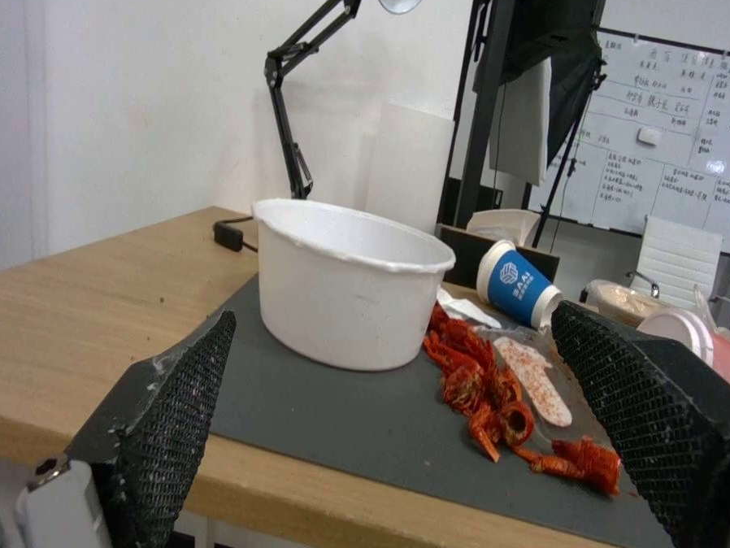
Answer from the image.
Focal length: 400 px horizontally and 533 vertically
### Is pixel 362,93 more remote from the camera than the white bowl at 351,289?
Yes.

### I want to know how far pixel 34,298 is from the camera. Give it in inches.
13.9 in.

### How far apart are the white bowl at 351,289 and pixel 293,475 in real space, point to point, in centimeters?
13.0 cm.

